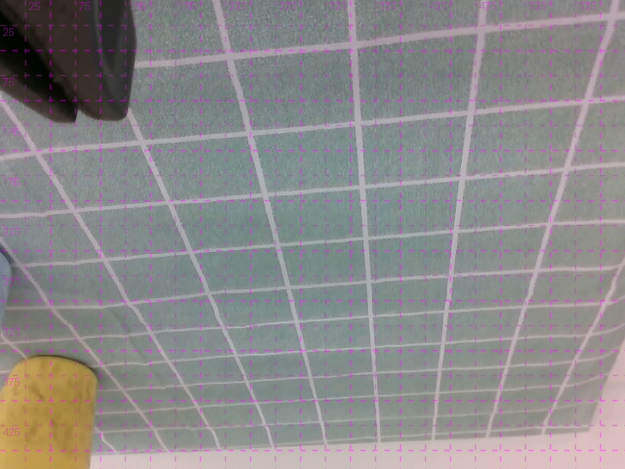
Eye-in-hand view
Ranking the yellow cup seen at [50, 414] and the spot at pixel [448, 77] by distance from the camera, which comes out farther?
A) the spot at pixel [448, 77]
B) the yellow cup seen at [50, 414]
B
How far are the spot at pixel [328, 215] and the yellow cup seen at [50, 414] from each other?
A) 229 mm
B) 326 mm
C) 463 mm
A
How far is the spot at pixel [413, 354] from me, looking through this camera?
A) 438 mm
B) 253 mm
A
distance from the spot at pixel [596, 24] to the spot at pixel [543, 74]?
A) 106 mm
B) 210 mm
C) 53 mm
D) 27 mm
D
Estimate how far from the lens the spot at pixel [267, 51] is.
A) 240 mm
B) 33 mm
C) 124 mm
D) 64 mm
A
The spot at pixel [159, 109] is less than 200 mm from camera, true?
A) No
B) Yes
A
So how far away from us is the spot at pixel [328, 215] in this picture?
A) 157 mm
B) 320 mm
B
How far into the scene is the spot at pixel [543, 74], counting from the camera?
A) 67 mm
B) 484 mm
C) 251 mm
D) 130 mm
C
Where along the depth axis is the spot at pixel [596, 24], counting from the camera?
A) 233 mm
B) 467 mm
A
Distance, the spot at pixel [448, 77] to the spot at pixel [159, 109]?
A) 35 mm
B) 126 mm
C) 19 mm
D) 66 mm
B
